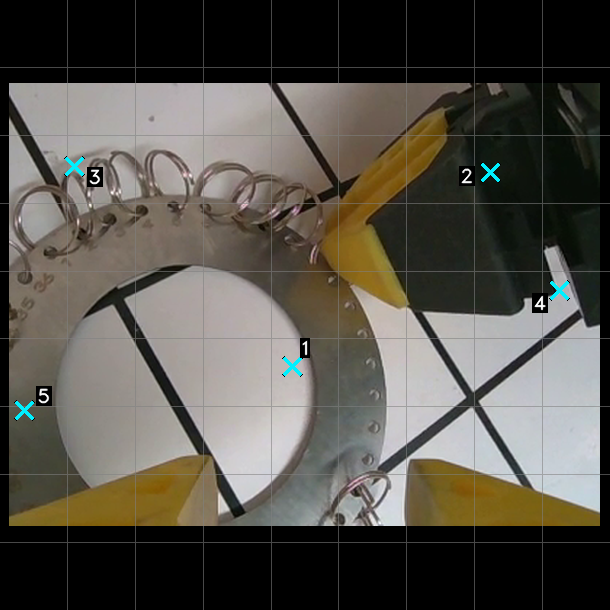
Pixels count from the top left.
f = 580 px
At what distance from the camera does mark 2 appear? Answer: Roughly 17.1 cm
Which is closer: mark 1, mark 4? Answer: Mark 1
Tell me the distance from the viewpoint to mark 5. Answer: Roughly 17.5 cm
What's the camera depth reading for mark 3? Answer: Roughly 20.2 cm
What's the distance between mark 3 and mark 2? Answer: Roughly 14.2 cm
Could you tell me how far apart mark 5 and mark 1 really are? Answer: Roughly 8.9 cm
